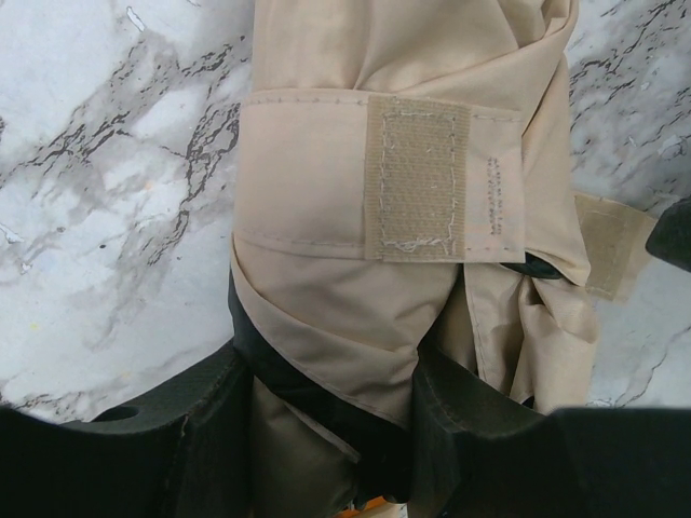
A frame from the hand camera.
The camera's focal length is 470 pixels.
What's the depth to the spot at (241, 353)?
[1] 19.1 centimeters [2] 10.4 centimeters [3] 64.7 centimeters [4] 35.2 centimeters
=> 2
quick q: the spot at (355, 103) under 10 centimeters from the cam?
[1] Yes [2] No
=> 1
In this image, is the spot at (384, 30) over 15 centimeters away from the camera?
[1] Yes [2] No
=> 2
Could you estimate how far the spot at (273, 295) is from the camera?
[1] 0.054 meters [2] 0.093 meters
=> 2
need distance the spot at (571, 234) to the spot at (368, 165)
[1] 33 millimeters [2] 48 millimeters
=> 2
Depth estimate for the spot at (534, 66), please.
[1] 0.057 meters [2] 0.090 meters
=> 2
